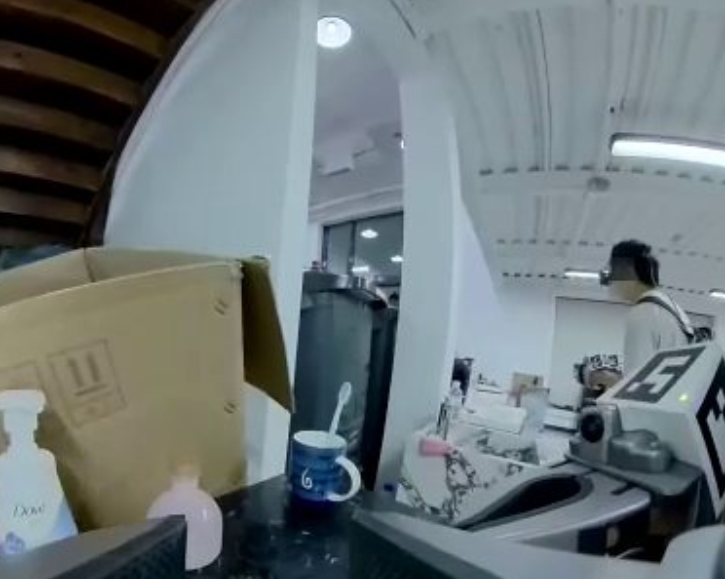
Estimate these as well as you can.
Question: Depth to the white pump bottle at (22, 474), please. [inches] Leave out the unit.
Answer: 3.3

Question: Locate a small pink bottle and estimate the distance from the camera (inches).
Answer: (205, 531), 7.1 inches

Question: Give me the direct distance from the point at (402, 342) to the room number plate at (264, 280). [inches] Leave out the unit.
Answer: Not in view

